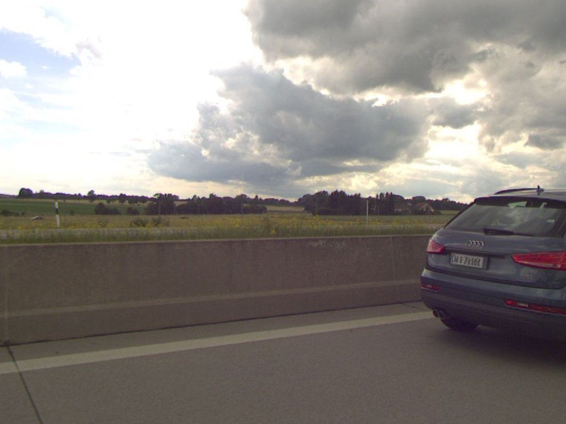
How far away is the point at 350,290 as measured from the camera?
3.66 meters

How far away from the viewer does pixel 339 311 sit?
354 cm

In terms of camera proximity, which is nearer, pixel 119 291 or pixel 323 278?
pixel 323 278

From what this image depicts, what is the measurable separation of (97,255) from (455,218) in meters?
3.57

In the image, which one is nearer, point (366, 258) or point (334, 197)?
point (366, 258)

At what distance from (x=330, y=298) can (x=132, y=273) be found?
10.2ft

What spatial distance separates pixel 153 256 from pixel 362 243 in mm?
3144

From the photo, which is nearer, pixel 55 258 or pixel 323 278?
pixel 323 278

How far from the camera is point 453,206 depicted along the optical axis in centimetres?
474

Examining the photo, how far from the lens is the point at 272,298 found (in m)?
3.84

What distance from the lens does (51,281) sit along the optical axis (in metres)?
5.58

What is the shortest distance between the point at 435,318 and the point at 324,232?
967 millimetres

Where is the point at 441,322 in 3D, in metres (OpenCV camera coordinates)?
(1.11, 0.74, 4.01)

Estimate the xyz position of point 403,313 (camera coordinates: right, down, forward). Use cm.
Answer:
(78, 63, 373)

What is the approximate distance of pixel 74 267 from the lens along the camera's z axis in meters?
5.70

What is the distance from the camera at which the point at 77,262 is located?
576cm

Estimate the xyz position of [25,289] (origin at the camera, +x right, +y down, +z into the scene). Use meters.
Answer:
(-2.51, 0.73, 5.45)

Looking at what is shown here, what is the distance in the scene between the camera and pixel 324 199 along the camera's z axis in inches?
159

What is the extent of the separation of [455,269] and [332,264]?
914 millimetres

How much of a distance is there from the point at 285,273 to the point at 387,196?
890mm

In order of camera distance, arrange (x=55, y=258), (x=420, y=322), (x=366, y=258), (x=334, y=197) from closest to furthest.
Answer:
(x=366, y=258), (x=420, y=322), (x=334, y=197), (x=55, y=258)

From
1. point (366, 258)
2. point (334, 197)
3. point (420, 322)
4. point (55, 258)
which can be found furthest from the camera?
point (55, 258)

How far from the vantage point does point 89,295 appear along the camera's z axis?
18.9 ft
